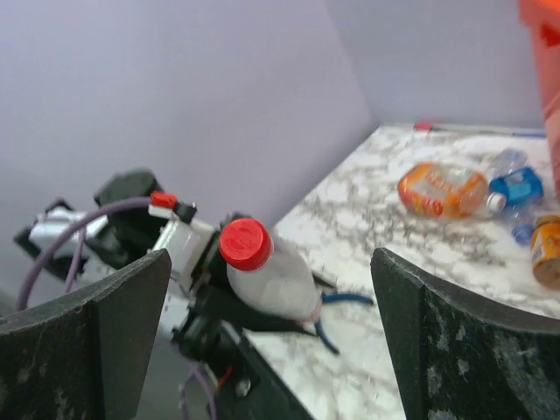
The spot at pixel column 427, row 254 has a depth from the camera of 63.7 cm.
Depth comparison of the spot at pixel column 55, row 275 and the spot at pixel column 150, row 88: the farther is the spot at pixel column 150, row 88.
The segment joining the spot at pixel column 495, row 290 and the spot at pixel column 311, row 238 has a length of 40.9 cm.
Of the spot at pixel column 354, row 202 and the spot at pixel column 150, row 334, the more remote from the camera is the spot at pixel column 354, row 202.
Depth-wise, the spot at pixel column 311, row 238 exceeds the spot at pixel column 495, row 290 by 31.2 cm.
